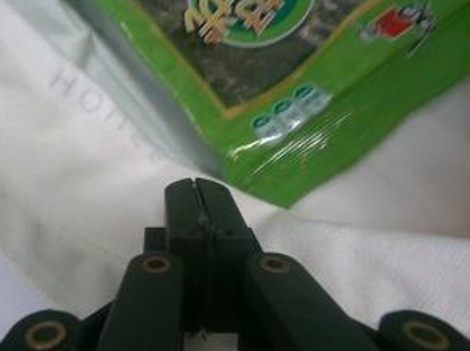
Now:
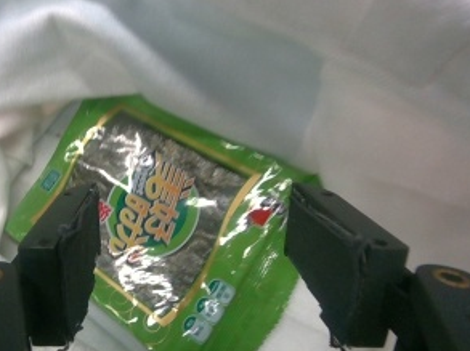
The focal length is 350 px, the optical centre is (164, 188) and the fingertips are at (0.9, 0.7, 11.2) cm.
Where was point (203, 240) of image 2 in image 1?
[306, 39]
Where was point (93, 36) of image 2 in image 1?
out of view
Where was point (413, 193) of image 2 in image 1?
out of view
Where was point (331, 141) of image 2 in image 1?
out of view
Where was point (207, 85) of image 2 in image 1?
out of view
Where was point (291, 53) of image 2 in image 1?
out of view
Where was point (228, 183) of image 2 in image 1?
out of view
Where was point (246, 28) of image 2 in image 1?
out of view
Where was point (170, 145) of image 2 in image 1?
out of view
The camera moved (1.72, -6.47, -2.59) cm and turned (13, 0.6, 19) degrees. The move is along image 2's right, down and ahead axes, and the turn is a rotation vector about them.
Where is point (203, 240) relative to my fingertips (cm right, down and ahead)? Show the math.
In image 1: (306, 39)
Lens distortion: small
Without the rotation = (306, 39) rotated by (-13, -0.6, -19) degrees = (252, 91)
Parallax in y = 91 − 240 = -149 px
Pixels from centre = 91 − 188 = -97 px
Depth = (focal length × move down − pixels from centre × move ahead) ÷ parallax = (350 × (-6.47) − (-97) × (-2.59)) ÷ (-149) = (-2264.5 − 251.23) ÷ (-149) = -2515.73 ÷ (-149) = 16.9 cm
Right of the camera = (x − centre x) × depth ÷ focal length = (203 − 164) × 16.9 ÷ 350 = 1.9 cm
Down from the camera = (y − centre y) × depth ÷ focal length = (240 − 188) × 16.9 ÷ 350 = 2.5 cm
From the fingertips = (right, down, depth) − fingertips = (1.9, 2.5, 16.9) − (0.9, 0.7, 11.2) = (1.0, 1.8, 5.7) cm
If I closed now, would that point be between the fingertips? no
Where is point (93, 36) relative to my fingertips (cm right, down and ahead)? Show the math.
In image 1: out of view, so can't triangulate
Depth ≈ 15.5 cm
Right of the camera = (x − centre x) × depth ÷ focal length = (93 − 164) × 15.5 ÷ 350 = -3.1 cm
Down from the camera = (y − centre y) × depth ÷ focal length = (36 − 188) × 15.5 ÷ 350 = -6.7 cm
From the fingertips = (right, down, depth) − fingertips = (-3.1, -6.7, 15.5) − (0.9, 0.7, 11.2) = (-4.0, -7.4, 4.3) cm
If I closed now, would that point be between the fingertips? no
